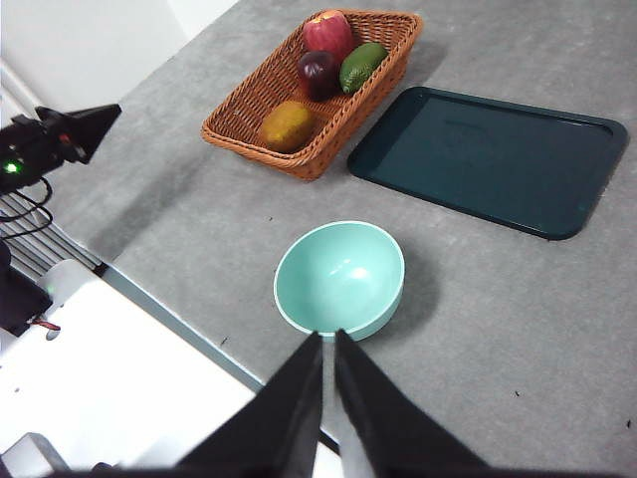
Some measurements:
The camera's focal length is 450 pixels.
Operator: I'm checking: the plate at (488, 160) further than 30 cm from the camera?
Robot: Yep
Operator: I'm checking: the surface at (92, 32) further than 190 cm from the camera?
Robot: Nope
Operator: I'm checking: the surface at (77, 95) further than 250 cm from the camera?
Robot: Nope
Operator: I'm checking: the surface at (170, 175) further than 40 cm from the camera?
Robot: Yep
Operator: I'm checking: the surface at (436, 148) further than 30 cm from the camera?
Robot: Yep
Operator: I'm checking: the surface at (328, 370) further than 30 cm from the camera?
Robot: Yep
